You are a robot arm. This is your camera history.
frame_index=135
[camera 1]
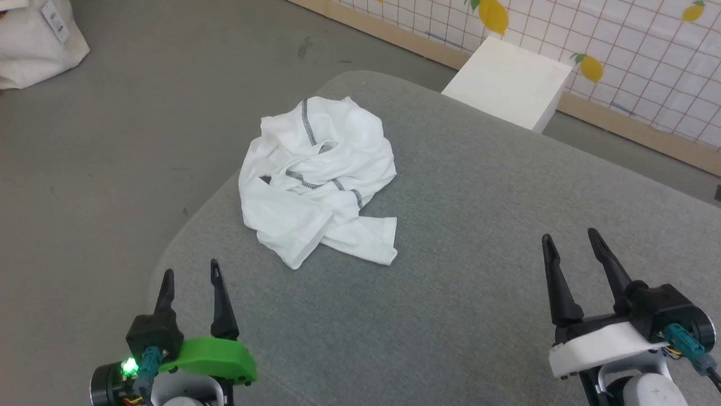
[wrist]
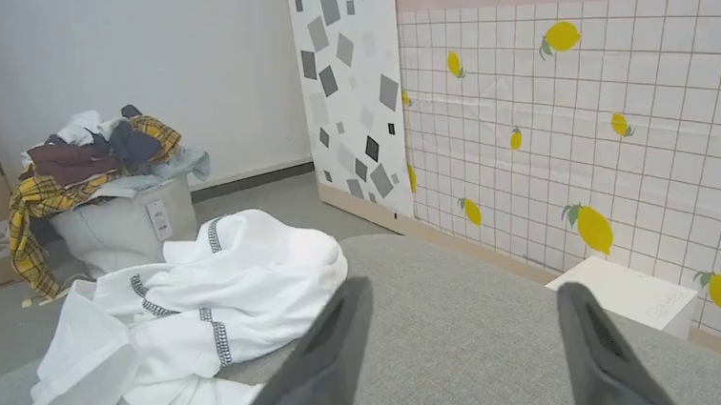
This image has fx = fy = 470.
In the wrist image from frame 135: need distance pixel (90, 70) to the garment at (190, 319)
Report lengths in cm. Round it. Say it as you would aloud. One hundred sixty-five centimetres
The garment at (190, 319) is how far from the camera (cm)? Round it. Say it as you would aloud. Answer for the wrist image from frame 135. Thirty-six centimetres
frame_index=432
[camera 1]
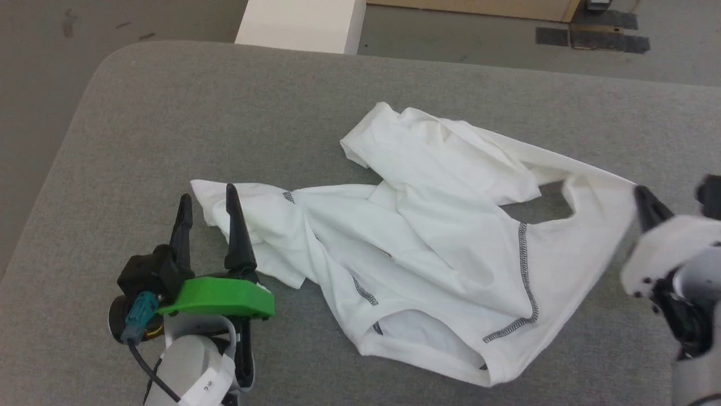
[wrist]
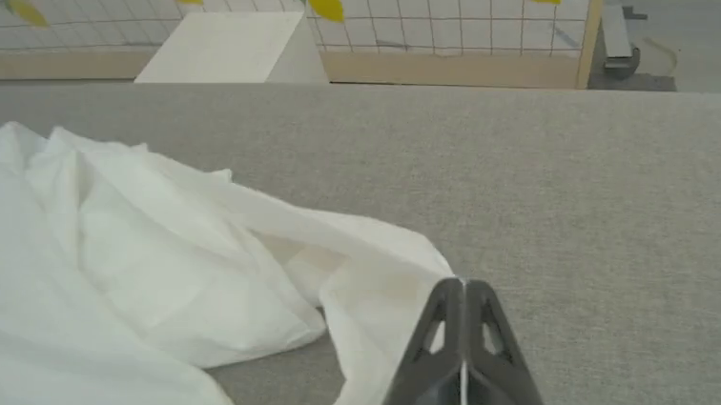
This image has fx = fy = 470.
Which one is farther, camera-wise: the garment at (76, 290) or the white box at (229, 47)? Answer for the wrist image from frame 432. The white box
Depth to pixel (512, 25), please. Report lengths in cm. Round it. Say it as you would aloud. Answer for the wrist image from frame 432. Seventy-five centimetres
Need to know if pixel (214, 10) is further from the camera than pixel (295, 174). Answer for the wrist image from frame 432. Yes
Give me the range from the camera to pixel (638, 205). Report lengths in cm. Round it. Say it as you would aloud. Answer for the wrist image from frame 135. Eighty centimetres
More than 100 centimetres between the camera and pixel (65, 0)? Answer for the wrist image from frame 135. Yes
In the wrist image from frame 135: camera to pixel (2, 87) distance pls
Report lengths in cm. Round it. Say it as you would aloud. One hundred sixty-four centimetres
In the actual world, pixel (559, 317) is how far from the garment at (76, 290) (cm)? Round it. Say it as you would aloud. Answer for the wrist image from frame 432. Twenty centimetres
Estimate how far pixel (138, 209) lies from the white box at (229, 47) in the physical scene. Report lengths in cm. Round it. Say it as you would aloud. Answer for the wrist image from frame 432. Sixty-five centimetres
